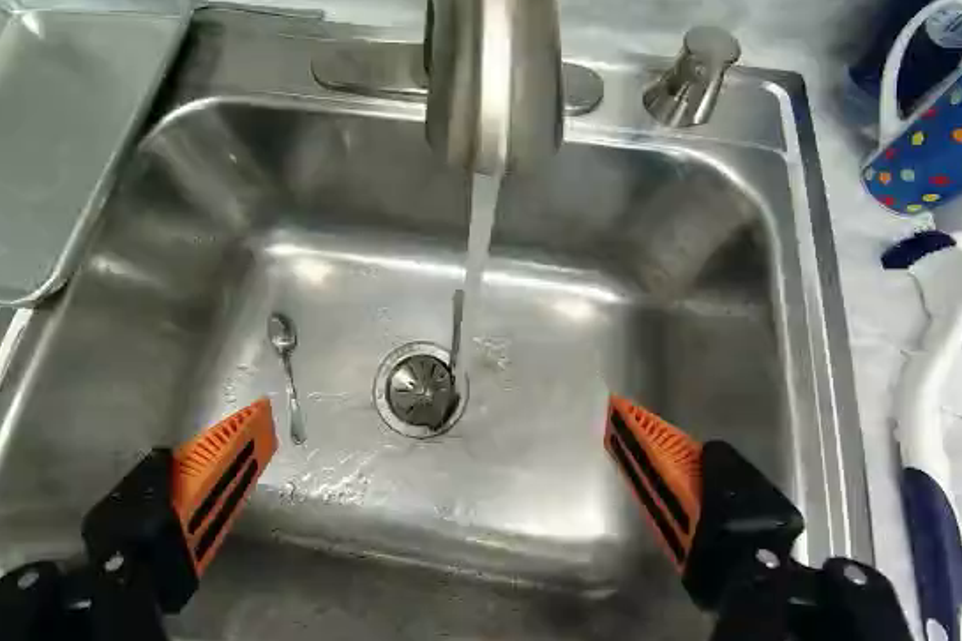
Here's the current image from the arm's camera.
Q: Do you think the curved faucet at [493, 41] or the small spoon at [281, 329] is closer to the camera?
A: curved faucet
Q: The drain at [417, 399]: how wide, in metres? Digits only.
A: 0.10
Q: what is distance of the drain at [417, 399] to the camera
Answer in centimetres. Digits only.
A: 51
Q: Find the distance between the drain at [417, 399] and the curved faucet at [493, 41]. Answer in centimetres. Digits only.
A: 42
